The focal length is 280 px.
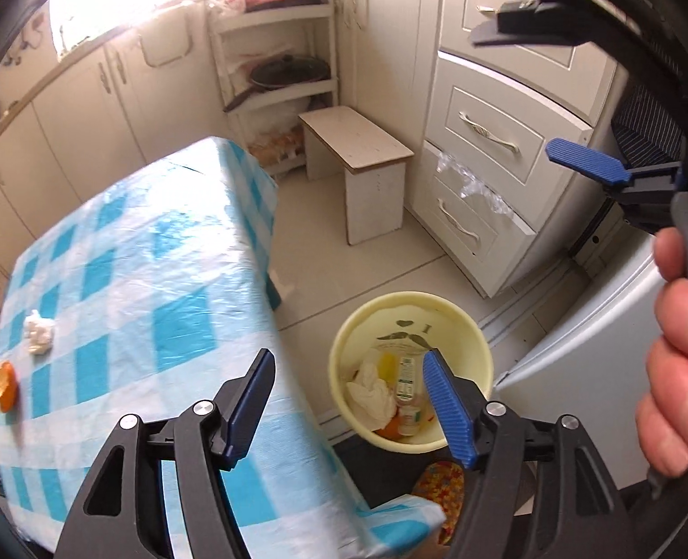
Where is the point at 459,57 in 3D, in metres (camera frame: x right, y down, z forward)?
(0.208, -0.405, 0.348)

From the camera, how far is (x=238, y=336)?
0.548 ft

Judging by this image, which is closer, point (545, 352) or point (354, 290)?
point (545, 352)

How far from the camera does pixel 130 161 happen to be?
0.765 meters

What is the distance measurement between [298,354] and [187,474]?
1.870ft

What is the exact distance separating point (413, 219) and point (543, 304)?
1.581 feet

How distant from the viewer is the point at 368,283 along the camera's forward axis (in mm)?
701

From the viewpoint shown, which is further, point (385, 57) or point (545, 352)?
point (385, 57)

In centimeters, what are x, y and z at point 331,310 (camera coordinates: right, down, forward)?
(-3.1, 7.4, 66.0)

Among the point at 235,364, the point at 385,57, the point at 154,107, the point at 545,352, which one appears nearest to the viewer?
the point at 235,364

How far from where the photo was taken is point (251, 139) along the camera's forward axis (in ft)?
2.640

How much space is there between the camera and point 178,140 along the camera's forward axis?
82.6cm

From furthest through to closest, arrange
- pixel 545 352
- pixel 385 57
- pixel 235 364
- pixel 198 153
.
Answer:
pixel 385 57
pixel 545 352
pixel 198 153
pixel 235 364

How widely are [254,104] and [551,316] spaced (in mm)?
1072

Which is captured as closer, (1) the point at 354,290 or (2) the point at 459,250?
(2) the point at 459,250

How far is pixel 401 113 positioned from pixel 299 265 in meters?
0.480

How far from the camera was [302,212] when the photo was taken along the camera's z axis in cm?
84.9

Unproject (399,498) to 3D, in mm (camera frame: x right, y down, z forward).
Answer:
(72, 288, 273)

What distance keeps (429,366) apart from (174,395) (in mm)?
157

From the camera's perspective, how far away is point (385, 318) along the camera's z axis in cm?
41.8

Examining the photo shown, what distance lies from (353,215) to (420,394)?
45.4 cm

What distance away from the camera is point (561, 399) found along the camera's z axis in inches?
11.13

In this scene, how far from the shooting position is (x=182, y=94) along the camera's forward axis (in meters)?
0.693
